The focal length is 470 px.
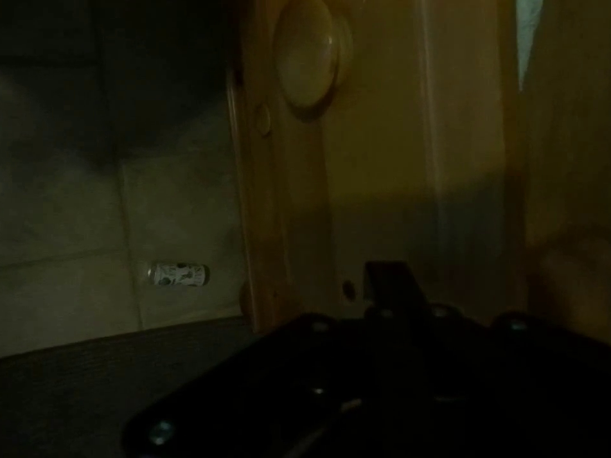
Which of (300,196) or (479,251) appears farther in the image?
(300,196)

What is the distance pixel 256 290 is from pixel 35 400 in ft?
1.345

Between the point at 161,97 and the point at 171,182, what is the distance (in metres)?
0.148

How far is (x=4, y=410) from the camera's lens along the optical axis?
2.510ft

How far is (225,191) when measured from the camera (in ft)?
2.890

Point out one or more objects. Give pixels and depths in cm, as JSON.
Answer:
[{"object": "can", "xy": [180, 273], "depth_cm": 84.1}, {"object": "round knob", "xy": [306, 55], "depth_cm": 20.7}]

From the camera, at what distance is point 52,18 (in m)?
0.729

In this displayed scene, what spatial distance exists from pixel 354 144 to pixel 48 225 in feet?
2.335

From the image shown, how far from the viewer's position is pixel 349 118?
0.214 m

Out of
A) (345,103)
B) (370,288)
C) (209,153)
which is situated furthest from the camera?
(209,153)

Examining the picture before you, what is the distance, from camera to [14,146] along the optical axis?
0.733 meters

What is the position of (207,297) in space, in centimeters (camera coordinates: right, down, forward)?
(-18.7, 13.1, 89.2)

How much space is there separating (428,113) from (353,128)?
0.140 feet

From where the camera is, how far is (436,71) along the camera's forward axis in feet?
0.570

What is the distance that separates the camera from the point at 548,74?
0.404m

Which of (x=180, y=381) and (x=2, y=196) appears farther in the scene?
(x=180, y=381)

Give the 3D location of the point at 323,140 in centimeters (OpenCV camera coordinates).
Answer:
(0.9, -4.4, 23.4)

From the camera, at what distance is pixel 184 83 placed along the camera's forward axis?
32.68 inches
